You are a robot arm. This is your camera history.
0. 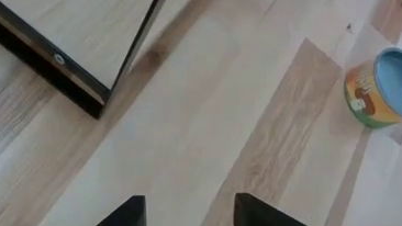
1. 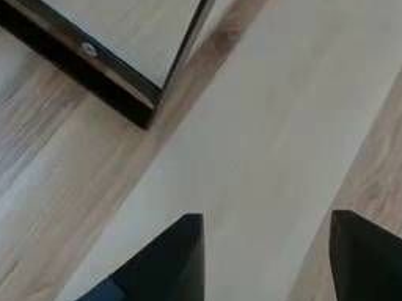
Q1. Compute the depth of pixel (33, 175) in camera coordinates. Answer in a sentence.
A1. I'd say 22.7 cm.

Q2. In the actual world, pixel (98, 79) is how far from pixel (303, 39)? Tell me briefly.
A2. Around 11.8 cm.

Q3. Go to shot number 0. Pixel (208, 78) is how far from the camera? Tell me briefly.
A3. About 28.5 cm.

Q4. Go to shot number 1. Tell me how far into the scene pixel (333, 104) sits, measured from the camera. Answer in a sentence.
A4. It's about 27.8 cm away.

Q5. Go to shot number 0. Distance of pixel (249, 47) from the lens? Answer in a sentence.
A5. The depth is 31.4 cm.

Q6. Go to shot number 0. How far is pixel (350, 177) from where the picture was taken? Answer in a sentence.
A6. That's 31.6 cm.

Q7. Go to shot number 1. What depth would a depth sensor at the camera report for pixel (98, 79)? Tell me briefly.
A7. About 24.3 cm from the camera.

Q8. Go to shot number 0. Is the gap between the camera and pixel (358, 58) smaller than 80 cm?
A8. yes

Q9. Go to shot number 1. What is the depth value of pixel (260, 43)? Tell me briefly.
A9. Roughly 27.7 cm from the viewpoint.

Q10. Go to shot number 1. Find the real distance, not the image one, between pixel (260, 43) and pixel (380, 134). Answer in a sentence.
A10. They're about 8.4 cm apart.

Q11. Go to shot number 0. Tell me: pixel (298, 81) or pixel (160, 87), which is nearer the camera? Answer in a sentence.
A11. The closer one is pixel (160, 87).

